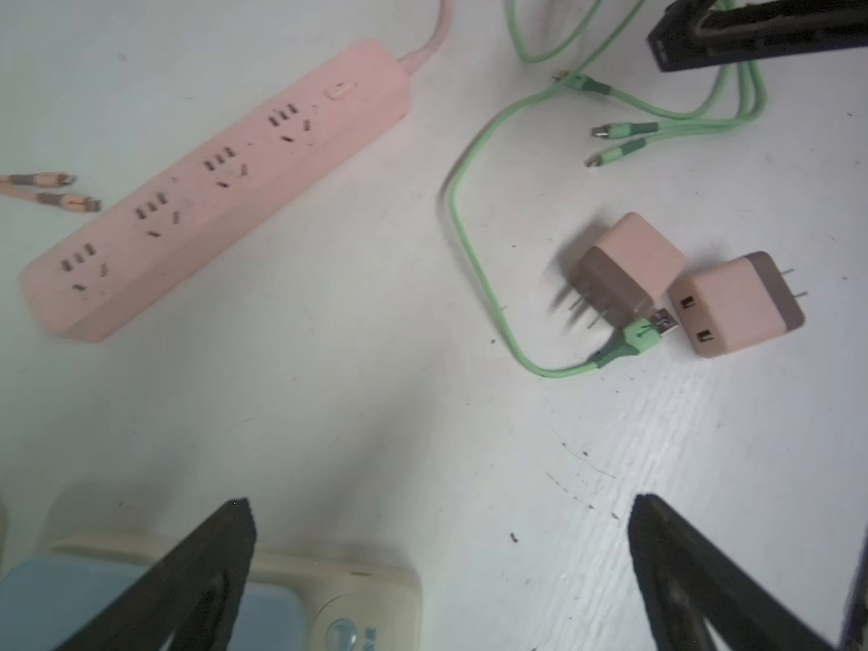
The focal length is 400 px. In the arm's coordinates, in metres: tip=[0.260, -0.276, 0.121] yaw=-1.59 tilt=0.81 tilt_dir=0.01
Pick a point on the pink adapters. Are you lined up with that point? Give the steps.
Pink adapters: pixel (630, 266)
Going straight down, the gripper lands at: (452, 476)
Error right in the image ≈ 0.094 m
Error up in the image ≈ 0.095 m
Image right, in the arm's axes = (cos(yaw), sin(yaw)) = (cos(-1.59), sin(-1.59)) = (-0.019, -1.000)
Image up, in the arm's axes = (-sin(yaw), cos(yaw)) = (1.000, -0.019)
Move = error right × image right + error up × image up = 0.094 × (-0.019, -1.000) + 0.095 × (1.000, -0.019) = (0.093, -0.096) m
New position = tip + move = (0.260, -0.276) + (0.093, -0.096) = (0.353, -0.372) m
Length of the move = √(0.093² + (-0.096)²) = 0.134 m
Lined up (within 0.02 m)? 0.134 ≥ 0.02, so no
